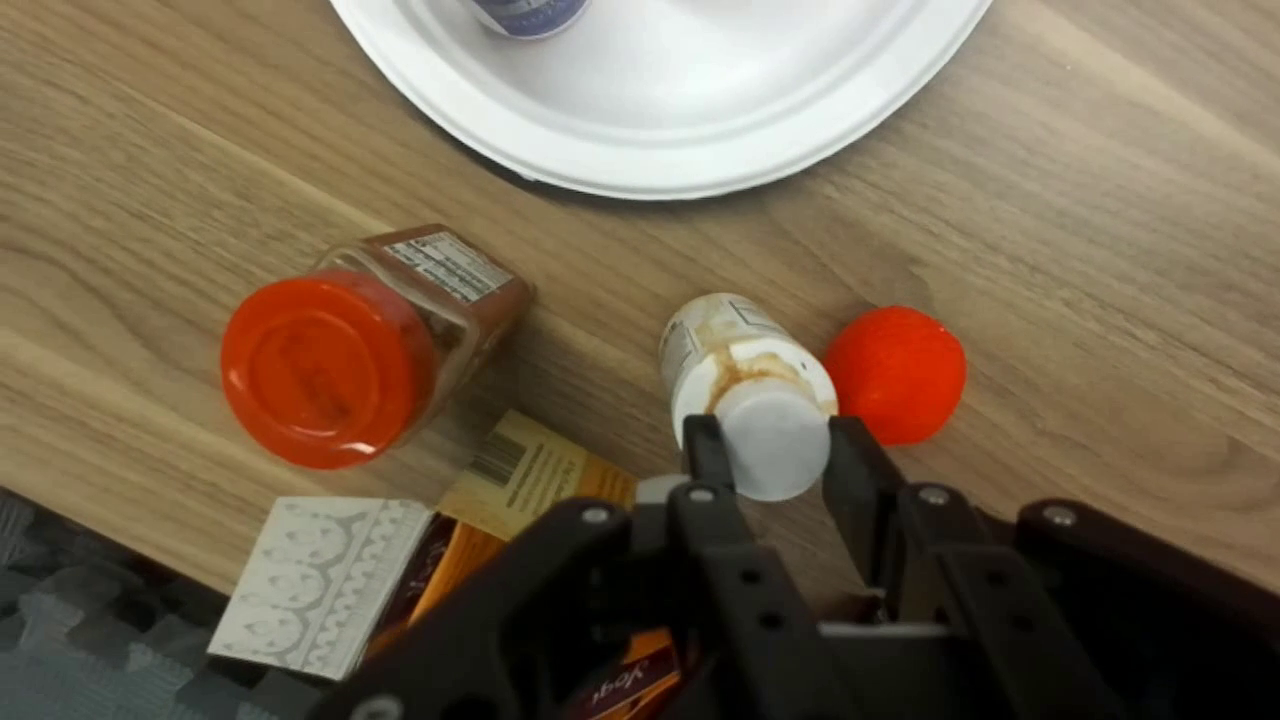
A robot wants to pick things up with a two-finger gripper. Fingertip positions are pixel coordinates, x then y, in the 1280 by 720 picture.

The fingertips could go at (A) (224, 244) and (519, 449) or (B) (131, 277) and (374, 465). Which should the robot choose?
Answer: A

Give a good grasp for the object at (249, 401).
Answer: [[289, 218], [447, 455]]

